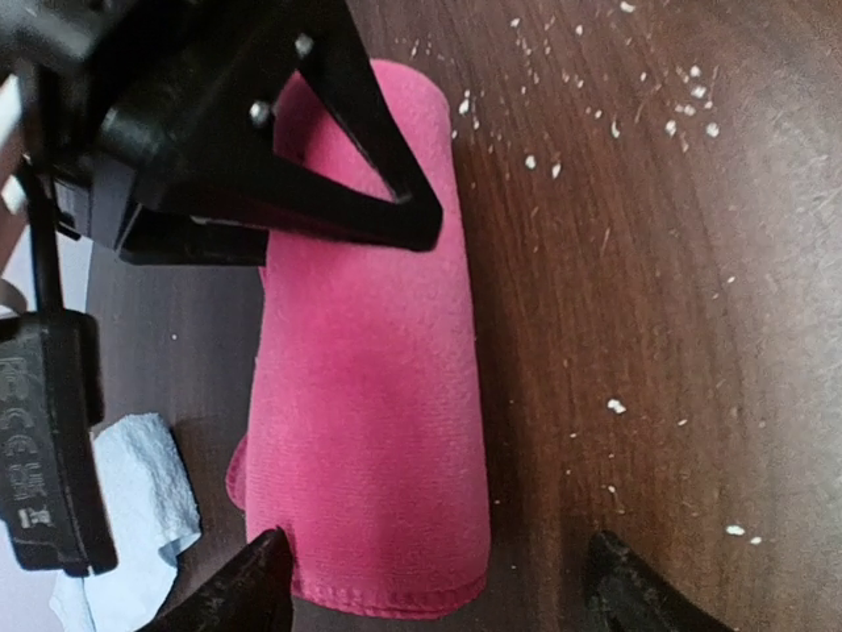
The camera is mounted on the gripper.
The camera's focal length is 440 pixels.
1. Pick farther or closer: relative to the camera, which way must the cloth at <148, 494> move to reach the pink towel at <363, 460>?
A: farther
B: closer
B
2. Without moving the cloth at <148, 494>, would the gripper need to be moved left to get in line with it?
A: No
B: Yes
B
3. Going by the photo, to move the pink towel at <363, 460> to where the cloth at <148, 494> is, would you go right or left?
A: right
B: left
B
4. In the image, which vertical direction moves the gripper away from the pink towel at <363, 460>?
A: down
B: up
A
